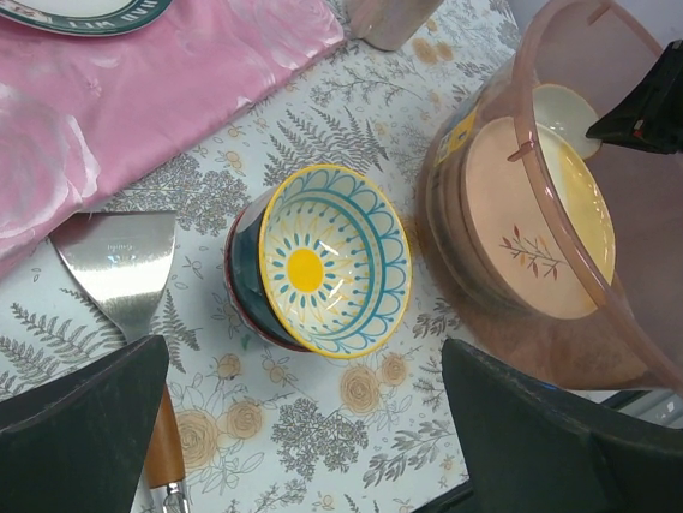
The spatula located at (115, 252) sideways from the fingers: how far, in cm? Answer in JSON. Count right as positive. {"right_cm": -13.2}
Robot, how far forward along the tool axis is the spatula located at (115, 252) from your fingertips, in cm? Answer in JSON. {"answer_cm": 14.5}
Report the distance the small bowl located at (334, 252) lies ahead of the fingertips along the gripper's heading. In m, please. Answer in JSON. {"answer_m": 0.163}
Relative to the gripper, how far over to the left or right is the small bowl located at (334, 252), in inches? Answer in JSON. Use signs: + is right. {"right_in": 0.8}
